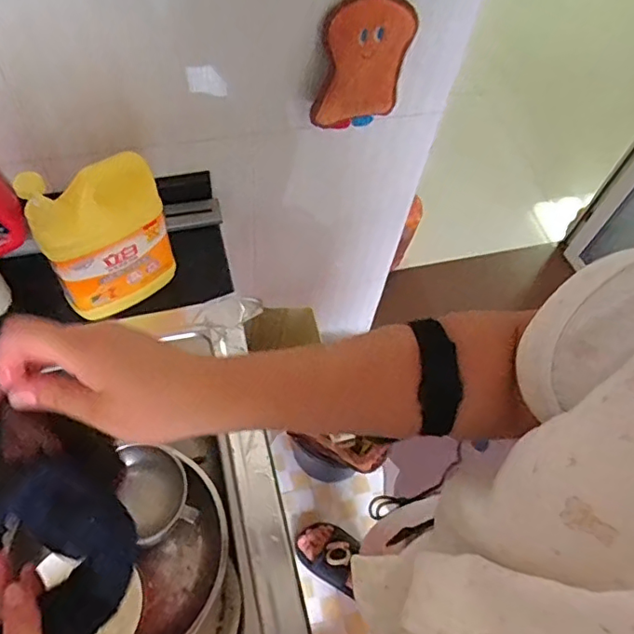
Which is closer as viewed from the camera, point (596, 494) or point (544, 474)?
point (596, 494)

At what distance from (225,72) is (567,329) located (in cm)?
66.8

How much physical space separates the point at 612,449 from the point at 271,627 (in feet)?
1.57

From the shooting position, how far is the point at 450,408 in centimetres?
37.3

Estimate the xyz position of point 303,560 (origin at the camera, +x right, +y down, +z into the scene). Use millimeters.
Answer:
(-35, 582, 1322)

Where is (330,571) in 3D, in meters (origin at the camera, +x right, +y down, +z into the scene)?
(0.029, 0.594, 1.299)

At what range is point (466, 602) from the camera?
0.29m

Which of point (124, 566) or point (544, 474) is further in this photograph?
point (124, 566)

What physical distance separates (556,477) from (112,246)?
54.8 centimetres

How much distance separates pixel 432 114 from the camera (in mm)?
880

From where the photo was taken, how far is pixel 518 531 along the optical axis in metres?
0.27

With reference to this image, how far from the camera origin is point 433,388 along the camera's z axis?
36.4 cm

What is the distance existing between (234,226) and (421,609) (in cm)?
77.8

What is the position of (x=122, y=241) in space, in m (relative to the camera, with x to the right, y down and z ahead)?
(-0.233, -0.090, 0.646)

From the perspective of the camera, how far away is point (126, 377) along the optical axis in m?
0.32

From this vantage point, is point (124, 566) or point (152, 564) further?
point (152, 564)

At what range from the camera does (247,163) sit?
890mm

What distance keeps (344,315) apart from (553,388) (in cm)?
104.0

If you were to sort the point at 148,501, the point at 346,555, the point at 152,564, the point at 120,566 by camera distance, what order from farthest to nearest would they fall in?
the point at 346,555, the point at 152,564, the point at 148,501, the point at 120,566

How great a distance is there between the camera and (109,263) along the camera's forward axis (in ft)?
2.15

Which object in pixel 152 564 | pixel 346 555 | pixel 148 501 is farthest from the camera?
pixel 346 555

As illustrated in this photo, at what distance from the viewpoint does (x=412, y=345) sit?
36.9 centimetres

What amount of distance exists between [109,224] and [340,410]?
1.314ft
